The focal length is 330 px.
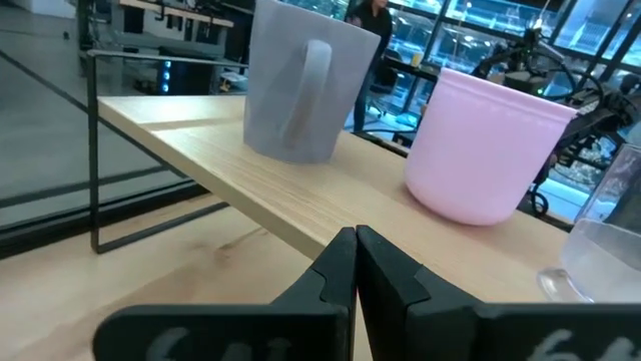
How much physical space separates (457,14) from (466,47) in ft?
1.437

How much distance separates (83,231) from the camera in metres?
0.314

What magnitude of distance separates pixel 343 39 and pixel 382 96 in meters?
4.913

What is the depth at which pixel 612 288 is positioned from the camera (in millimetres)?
153

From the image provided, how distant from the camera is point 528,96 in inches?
6.83

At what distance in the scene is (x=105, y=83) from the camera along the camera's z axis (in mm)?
3078

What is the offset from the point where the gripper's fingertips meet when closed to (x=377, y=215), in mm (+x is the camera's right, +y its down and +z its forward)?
(23, 0, 91)

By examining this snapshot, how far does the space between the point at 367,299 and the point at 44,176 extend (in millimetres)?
2130

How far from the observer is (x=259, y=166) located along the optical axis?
216 millimetres

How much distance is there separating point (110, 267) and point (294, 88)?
23.5 cm

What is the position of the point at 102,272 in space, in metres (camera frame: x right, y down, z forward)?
(-0.194, 0.077, 0.282)

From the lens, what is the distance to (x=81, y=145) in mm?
2023

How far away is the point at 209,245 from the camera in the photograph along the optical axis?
353 millimetres

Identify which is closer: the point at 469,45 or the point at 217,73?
the point at 217,73

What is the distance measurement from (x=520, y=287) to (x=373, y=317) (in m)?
0.133

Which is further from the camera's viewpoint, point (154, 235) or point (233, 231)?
point (233, 231)

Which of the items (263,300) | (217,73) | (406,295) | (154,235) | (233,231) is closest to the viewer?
(406,295)

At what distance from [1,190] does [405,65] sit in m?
4.277

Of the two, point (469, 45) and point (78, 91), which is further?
point (469, 45)

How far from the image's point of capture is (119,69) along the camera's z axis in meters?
2.989

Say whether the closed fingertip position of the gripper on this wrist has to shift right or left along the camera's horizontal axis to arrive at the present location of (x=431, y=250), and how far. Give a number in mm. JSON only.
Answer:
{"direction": "right", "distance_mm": 50}

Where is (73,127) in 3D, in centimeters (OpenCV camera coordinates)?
(-169.7, -38.1, 217.9)

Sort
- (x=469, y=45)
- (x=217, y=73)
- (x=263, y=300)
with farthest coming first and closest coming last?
1. (x=469, y=45)
2. (x=217, y=73)
3. (x=263, y=300)

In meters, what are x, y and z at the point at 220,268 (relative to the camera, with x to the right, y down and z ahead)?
(-0.104, 0.085, 0.327)

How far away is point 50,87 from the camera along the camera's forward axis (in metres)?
2.648

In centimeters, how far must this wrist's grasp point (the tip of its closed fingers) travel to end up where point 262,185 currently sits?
10.0

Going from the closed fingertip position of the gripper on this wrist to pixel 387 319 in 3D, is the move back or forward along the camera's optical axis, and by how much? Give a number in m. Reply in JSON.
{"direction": "back", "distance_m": 0.039}
